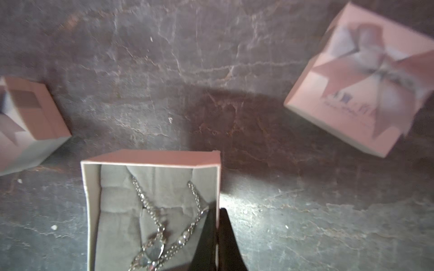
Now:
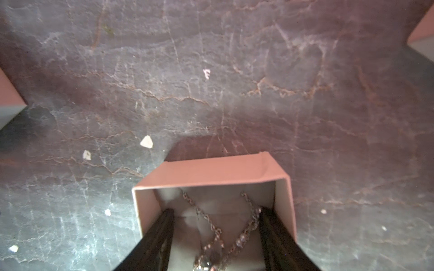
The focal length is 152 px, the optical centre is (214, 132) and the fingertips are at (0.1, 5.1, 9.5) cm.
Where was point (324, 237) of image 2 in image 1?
[247, 231]
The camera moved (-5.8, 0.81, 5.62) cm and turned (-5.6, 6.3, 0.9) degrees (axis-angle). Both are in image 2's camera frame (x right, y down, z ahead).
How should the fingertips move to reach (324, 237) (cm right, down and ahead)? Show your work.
Same point in image 1: (247, 231)
Lens distortion: small
Corrected for the turn = (247, 231) rotated by (5.6, -6.3, -0.9) degrees = (230, 209)
Disparity in x = 230 - 324 = -94 px
Pixels from centre = 230 - 214 = 16 px
Depth = (focal length · move right - pixels from centre · move ahead) / disparity = (152 · (-5.8) - 16 · 5.62) / (-94) = (-881.6 - 89.92) / (-94) = -971.52 / (-94) = 10.3 cm
Right of the camera ≈ 7.5 cm
Down from the camera ≈ 6.7 cm
From the fingertips = (right, down, depth) - fingertips = (7.5, 6.7, 10.3) - (0.1, 5.1, 9.5) = (7.4, 1.6, 0.8) cm
Would the fingertips close on that exact spot? no
